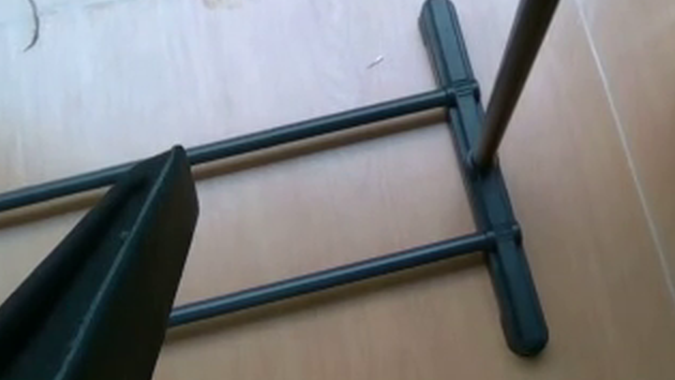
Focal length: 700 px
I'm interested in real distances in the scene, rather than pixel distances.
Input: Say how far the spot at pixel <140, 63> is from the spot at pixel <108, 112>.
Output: 6.8 centimetres
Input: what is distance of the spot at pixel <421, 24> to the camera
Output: 80.2 centimetres
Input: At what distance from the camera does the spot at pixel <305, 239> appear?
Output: 74.8 centimetres
